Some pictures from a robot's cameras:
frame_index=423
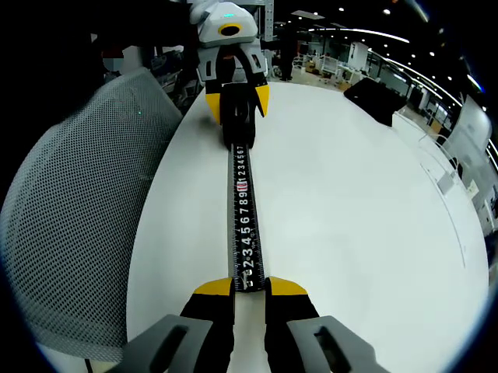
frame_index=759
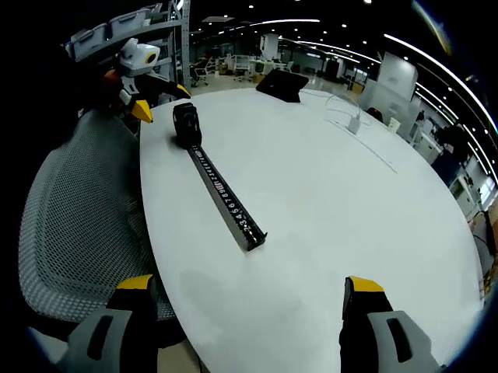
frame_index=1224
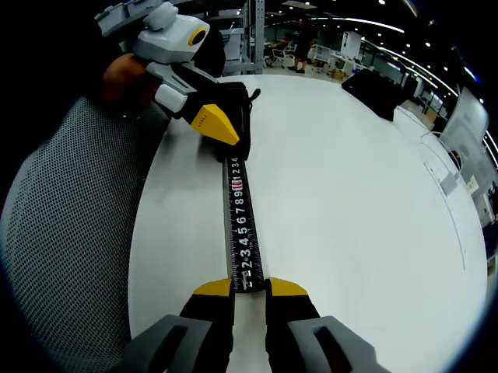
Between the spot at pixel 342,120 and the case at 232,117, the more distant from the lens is the spot at pixel 342,120.
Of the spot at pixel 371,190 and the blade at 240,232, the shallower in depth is the blade at 240,232.
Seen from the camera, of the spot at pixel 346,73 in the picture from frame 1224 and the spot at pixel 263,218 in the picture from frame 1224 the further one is the spot at pixel 346,73 in the picture from frame 1224.
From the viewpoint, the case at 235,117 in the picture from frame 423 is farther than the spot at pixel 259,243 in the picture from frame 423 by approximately 7 cm.
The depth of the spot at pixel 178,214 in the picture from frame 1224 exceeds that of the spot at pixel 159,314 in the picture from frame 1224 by 6 cm.
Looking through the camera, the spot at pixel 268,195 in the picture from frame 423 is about 18 cm away.
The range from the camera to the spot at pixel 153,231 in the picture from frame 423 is 15 cm.
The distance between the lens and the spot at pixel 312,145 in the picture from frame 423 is 24 cm.
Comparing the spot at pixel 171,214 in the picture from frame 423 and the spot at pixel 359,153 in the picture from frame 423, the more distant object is the spot at pixel 359,153 in the picture from frame 423.
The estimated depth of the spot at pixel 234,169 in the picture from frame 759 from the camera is 27 cm.
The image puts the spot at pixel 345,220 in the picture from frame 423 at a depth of 16 cm.
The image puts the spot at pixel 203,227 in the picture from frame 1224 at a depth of 15 cm.
